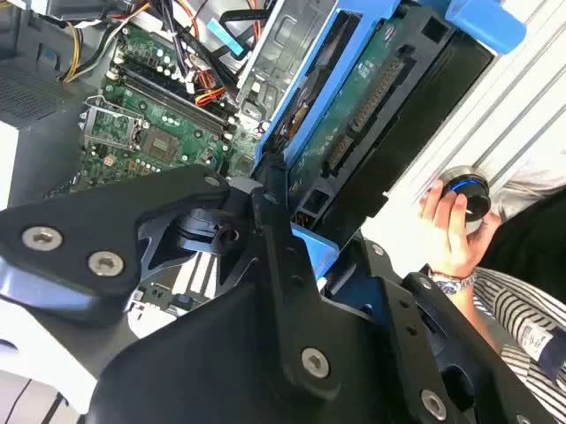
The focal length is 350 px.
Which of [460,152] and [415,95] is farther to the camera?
[460,152]

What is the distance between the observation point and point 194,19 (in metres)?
0.381

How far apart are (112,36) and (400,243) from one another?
483 mm

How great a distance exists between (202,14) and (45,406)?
1.474 m

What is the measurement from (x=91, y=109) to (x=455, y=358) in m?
0.452

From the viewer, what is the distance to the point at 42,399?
1.249 meters

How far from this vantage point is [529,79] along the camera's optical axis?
16.81 inches

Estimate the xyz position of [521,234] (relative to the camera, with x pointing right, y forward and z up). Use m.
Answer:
(0.516, 0.747, -0.052)

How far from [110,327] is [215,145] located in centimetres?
41.4

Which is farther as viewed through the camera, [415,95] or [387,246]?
[387,246]

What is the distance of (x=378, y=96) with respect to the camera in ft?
0.342

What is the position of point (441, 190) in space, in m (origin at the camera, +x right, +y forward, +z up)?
(0.219, 0.477, 0.027)

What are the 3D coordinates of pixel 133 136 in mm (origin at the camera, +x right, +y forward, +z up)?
(-191, 453, 96)

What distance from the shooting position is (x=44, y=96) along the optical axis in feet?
1.213

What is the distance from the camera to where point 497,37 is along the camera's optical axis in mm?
87

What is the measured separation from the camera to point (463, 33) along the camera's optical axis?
91 millimetres

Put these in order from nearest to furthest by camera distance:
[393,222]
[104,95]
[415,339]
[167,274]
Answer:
[415,339] < [104,95] < [167,274] < [393,222]

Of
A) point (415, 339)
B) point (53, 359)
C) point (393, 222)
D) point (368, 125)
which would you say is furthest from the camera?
point (393, 222)

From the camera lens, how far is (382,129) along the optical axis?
106 millimetres

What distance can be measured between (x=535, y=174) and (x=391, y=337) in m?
0.779

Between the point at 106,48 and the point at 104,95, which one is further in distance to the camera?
the point at 104,95

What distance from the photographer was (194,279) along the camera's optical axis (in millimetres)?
492

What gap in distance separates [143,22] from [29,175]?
8.29 inches
